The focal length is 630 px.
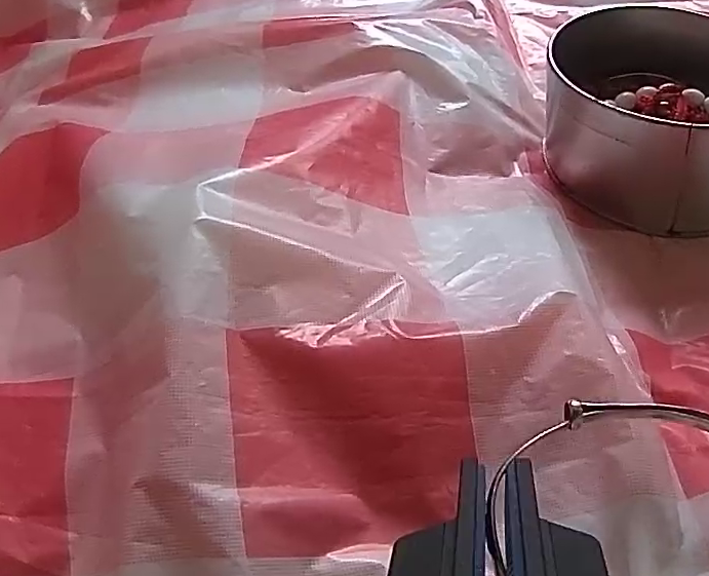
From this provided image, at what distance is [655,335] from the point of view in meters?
0.170

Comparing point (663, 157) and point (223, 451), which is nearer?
point (223, 451)

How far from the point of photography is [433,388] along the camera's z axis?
0.146 m

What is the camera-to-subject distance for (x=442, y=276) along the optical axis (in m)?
0.174

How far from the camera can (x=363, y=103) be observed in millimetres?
230

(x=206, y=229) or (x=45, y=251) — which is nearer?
(x=206, y=229)

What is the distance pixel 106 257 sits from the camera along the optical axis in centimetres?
17.0

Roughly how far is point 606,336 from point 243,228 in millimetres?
101

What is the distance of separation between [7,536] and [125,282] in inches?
2.87

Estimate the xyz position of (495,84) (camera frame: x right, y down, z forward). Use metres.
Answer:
(0.057, -0.087, 0.256)

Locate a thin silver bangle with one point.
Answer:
(702, 421)

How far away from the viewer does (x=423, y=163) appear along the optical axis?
225mm

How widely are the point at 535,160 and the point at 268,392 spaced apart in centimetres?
15.0

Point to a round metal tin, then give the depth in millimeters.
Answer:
[668, 133], 180 millimeters

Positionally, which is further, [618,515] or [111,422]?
[111,422]

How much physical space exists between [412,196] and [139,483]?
128 mm

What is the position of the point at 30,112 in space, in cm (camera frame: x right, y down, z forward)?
(-15.1, -7.9, 25.5)

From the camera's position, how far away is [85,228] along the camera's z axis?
0.595 feet

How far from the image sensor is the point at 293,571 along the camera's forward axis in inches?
4.84

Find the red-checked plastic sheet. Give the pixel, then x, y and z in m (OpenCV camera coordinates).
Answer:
(78, 286), at (-0.082, -0.001, 0.175)
